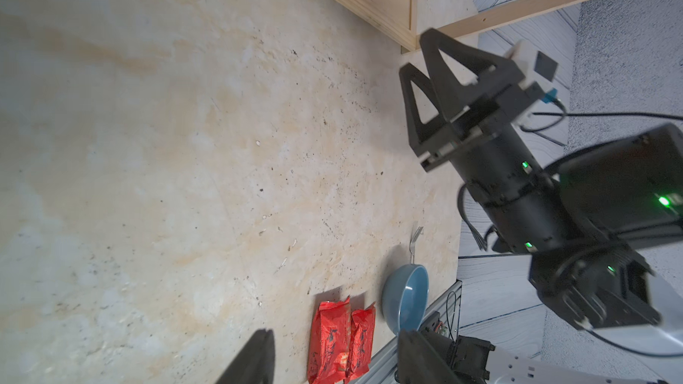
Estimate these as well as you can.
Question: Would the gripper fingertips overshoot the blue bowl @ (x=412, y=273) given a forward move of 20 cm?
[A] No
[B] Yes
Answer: A

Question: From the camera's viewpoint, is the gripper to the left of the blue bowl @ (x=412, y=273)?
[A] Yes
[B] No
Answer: A

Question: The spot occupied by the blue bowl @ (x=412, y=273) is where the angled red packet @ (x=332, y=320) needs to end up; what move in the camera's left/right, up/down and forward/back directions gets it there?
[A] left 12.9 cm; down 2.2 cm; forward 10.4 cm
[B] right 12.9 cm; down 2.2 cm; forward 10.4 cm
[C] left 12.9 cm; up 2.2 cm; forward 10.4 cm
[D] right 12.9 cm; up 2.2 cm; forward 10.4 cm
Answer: D

